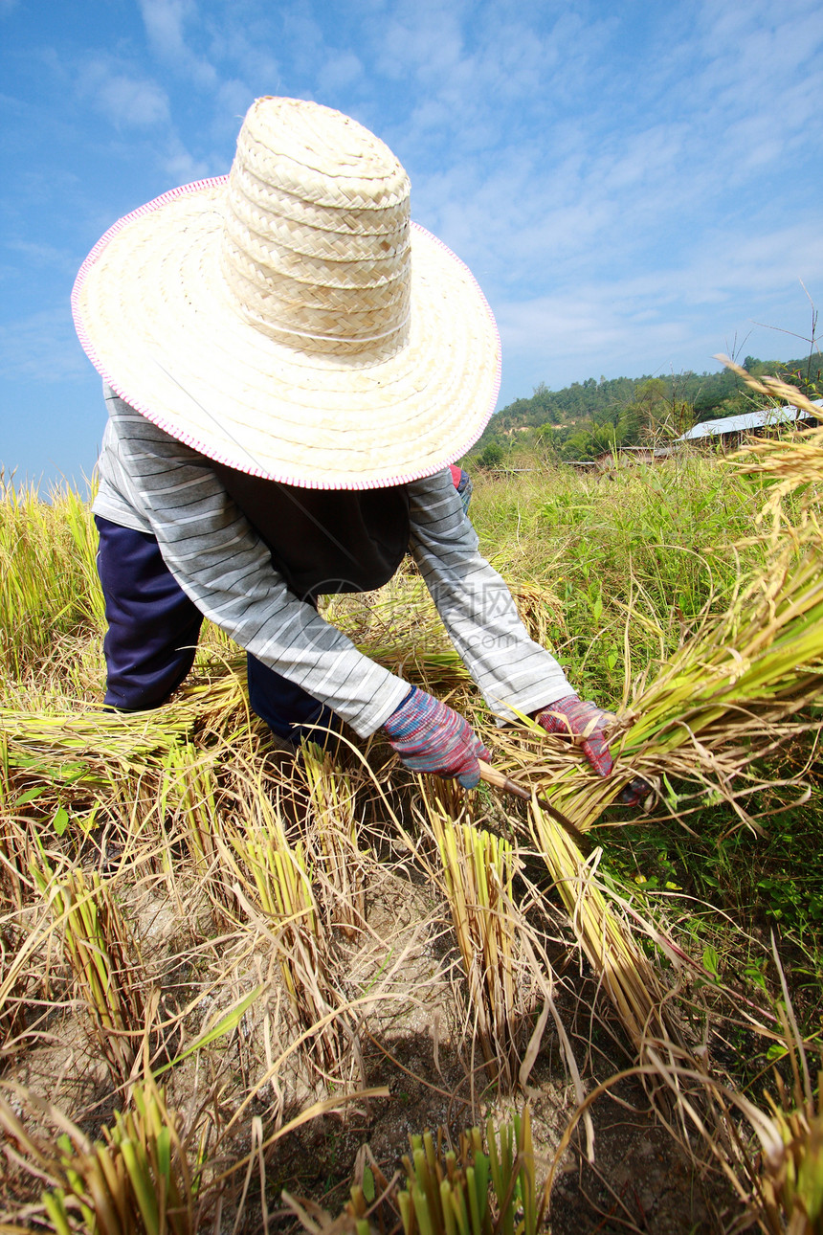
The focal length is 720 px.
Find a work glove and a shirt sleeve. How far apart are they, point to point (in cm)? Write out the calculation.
Work glove: at (589, 739), depth ≈ 86.9 cm
Shirt sleeve: at (239, 573), depth ≈ 86.0 cm
Difference in the image plane ≈ 46.7 cm
Depth difference = 86.9 - 86.0 = 0.9 cm
Straight-line distance = sqrt(difference in the image plane^2 + depth difference^2) = sqrt(46.7^2 + 0.9^2) = 46.7 cm
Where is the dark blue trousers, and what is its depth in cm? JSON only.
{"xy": [173, 639], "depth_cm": 104.8}
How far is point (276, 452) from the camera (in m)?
0.75
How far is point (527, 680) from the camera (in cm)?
96.5
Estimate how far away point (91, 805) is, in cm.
107.0
